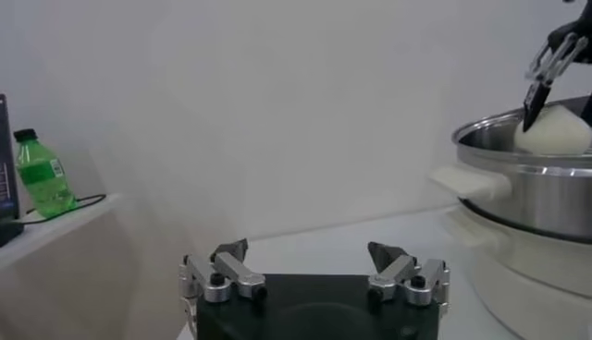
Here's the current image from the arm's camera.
the green bottle len	6.8 in
measured depth of the green bottle	22.1 in
closer: the steamer or the held baozi	the steamer
